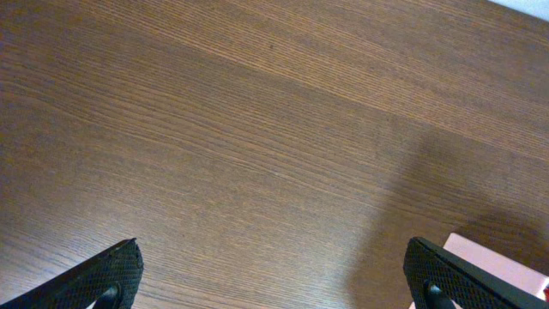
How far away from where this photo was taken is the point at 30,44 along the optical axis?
28.2 cm

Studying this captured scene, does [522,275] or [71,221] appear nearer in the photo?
[522,275]

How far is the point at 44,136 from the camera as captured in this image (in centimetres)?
28.7

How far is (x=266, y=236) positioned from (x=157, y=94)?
0.622ft

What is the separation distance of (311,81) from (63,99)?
0.26 m

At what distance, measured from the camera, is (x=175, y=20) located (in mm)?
288

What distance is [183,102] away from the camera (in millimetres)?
292

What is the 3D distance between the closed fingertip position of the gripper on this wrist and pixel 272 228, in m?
0.21

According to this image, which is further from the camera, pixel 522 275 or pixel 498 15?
pixel 498 15

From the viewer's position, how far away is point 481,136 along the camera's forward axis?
1.015 ft

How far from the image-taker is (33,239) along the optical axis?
291mm

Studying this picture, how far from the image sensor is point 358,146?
30.3 centimetres

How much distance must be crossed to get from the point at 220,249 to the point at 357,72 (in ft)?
0.79

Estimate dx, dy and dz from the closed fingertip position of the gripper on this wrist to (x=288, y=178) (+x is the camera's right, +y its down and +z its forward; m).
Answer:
(0.015, -0.008, 0.206)

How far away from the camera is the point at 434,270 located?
7.9 cm

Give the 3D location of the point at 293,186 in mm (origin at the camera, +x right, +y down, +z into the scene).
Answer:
(20, 34, 302)

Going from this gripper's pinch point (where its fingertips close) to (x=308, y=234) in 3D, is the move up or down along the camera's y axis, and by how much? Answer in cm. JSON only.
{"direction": "down", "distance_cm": 5.3}

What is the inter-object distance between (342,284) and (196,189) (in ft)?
0.63

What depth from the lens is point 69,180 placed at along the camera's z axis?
0.29m

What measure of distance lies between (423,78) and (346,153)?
11.8 cm

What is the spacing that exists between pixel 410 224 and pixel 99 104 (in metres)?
0.36

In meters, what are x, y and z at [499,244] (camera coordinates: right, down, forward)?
(0.257, 0.102, 0.316)

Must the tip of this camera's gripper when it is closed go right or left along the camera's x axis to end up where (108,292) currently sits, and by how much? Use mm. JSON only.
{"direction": "left", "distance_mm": 47}

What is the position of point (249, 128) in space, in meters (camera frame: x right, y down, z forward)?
(-0.028, -0.029, 0.297)

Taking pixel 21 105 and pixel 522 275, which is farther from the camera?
pixel 21 105
